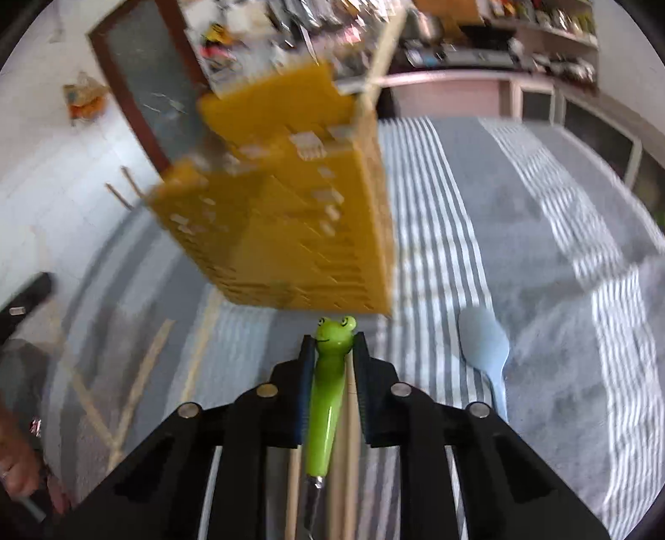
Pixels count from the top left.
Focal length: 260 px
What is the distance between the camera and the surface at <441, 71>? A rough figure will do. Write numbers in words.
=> seven hundred thirteen millimetres
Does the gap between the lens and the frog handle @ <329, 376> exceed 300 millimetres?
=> no
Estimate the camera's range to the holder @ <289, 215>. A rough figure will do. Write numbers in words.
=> one hundred forty millimetres
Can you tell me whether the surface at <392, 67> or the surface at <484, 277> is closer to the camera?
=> the surface at <484, 277>
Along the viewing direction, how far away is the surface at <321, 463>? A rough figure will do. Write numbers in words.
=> ninety-seven millimetres
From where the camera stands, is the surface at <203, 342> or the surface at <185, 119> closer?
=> the surface at <203, 342>
